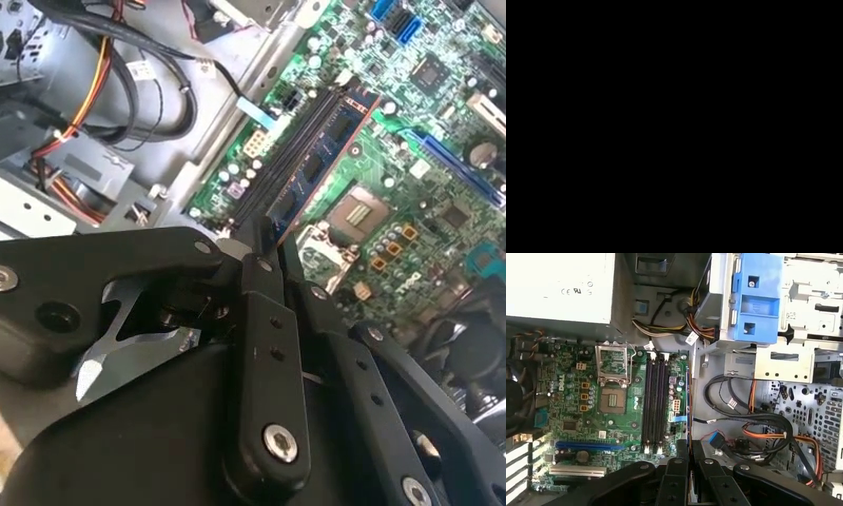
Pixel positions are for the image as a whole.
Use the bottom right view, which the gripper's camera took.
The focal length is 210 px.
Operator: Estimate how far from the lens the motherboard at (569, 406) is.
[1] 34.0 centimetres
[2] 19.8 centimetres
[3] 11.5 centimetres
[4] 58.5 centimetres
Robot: 1
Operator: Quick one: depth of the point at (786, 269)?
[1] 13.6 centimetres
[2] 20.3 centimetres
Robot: 2
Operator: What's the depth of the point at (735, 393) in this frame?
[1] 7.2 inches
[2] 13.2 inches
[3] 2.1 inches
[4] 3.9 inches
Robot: 2
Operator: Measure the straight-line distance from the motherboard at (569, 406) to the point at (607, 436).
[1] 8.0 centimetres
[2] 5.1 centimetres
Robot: 1
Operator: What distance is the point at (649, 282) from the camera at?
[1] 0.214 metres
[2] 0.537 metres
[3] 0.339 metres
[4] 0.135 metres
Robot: 3
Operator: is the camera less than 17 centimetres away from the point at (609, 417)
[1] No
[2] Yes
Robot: 1
